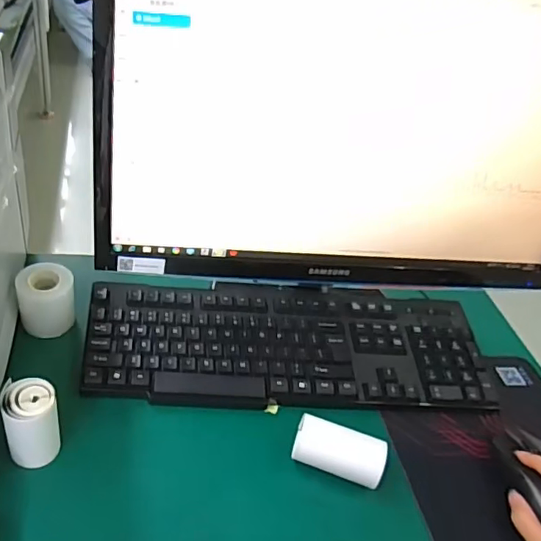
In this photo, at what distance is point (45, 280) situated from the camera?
1.815 feet

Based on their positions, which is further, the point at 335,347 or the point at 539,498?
the point at 335,347

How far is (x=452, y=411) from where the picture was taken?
1.986 ft

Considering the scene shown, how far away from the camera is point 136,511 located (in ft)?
1.443

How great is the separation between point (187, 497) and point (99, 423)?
0.113 meters

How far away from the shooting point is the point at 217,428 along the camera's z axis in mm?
524

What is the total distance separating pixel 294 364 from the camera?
1.886 ft

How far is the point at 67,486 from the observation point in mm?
441

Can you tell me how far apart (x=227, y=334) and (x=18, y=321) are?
238mm

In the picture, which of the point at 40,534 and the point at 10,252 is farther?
the point at 10,252

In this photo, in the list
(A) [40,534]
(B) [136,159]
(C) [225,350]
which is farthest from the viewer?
(C) [225,350]

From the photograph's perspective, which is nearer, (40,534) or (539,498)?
(40,534)

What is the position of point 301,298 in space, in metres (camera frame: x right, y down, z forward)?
(0.029, 0.034, 0.639)

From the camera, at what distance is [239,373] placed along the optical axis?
0.555 m

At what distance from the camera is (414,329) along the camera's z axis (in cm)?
64.2

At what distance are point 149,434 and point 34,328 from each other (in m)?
0.183

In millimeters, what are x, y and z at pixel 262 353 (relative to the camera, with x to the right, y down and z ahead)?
(-14, 91, 575)

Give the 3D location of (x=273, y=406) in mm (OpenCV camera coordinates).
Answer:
(-3, 143, 556)

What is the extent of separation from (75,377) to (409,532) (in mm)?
347

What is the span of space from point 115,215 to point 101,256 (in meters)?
0.050

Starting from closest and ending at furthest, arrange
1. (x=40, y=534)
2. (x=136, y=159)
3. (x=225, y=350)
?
(x=40, y=534) < (x=136, y=159) < (x=225, y=350)

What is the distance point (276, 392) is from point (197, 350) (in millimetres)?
93

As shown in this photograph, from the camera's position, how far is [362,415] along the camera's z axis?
577mm
